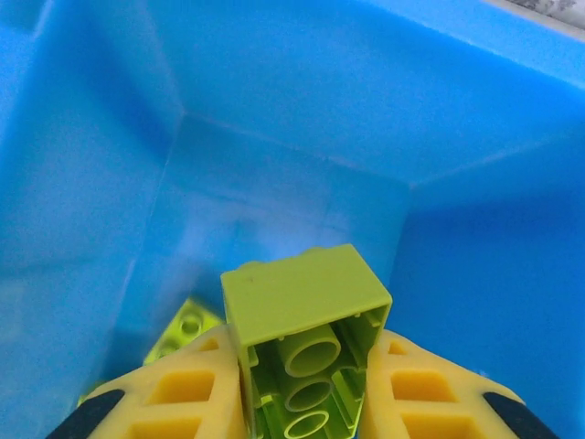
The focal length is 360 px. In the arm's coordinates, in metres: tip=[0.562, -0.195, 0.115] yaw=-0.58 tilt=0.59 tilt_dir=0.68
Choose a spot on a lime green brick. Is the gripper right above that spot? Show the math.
Lime green brick: at (306, 315)
Where the gripper would land: (301, 355)
Error right in the image ≈ -0.003 m
Error up in the image ≈ 0.014 m
Image right, in the arm's axes = (cos(yaw), sin(yaw)) = (cos(-0.58), sin(-0.58)) = (0.836, -0.548)
Image up, in the arm's axes = (-sin(yaw), cos(yaw)) = (0.548, 0.836)
Move = error right * image right + error up * image up = -0.003 * (0.836, -0.548) + 0.014 * (0.548, 0.836) = (0.005, 0.013) m
New position = tip + move = (0.562, -0.195) + (0.005, 0.013) = (0.567, -0.182) m
Length of the move = sqrt(0.005^2 + 0.013^2) = 0.014 m
Lined up (within 0.02 m)? 0.014 < 0.02, so yes
